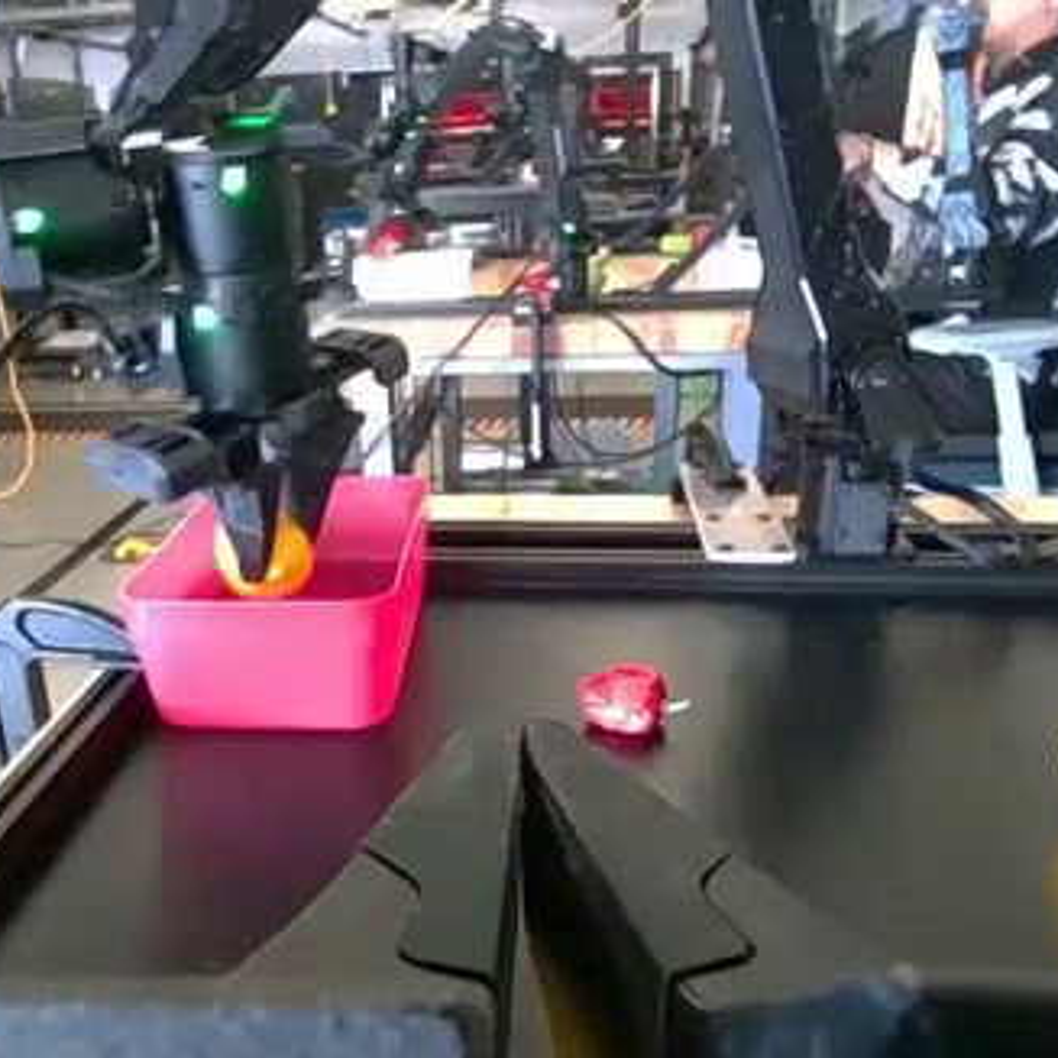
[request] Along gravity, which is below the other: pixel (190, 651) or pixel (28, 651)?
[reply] Pixel (28, 651).
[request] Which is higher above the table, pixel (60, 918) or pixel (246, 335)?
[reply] Pixel (246, 335).
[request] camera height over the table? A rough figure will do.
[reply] 25 centimetres.
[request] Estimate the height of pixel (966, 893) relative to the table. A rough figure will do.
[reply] 0 centimetres.
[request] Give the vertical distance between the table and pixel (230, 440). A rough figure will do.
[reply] 13 centimetres.
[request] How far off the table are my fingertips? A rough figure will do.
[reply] 19 centimetres.
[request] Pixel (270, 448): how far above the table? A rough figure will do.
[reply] 12 centimetres.
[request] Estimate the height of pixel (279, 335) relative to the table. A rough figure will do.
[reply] 17 centimetres.
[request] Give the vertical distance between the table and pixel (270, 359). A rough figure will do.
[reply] 16 centimetres.
